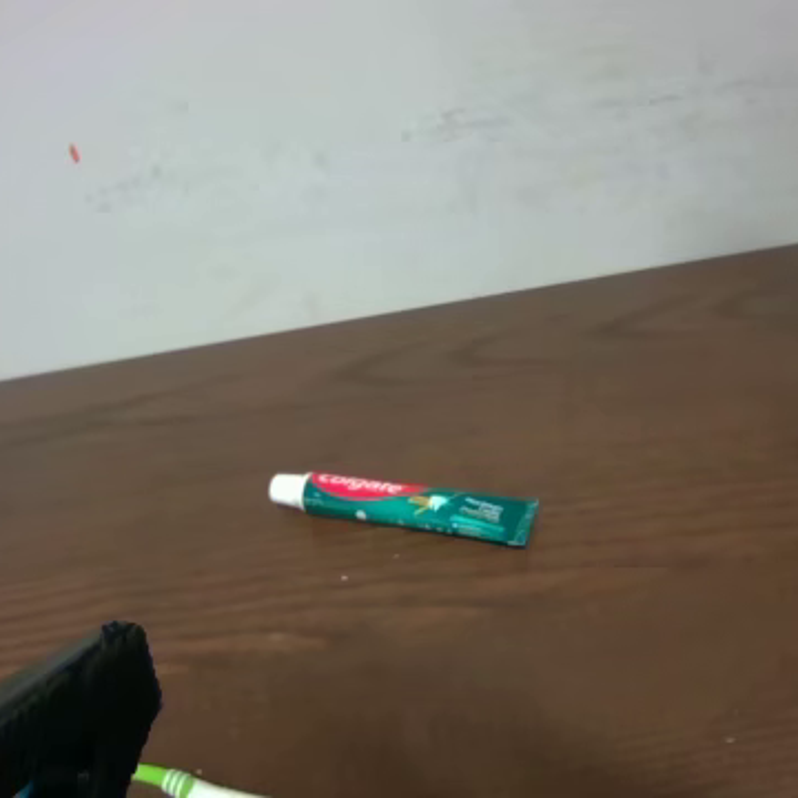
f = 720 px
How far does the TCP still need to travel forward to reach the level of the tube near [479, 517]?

Something like 23.0cm.

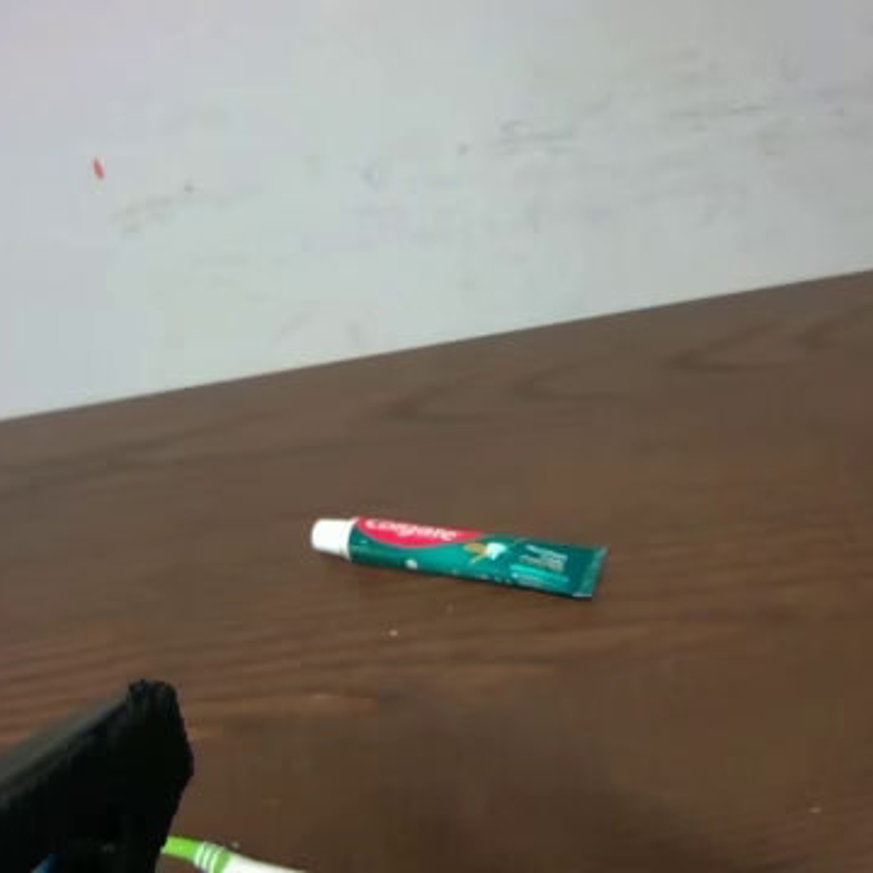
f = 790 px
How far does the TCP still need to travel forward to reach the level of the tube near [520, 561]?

Something like 23.1cm.

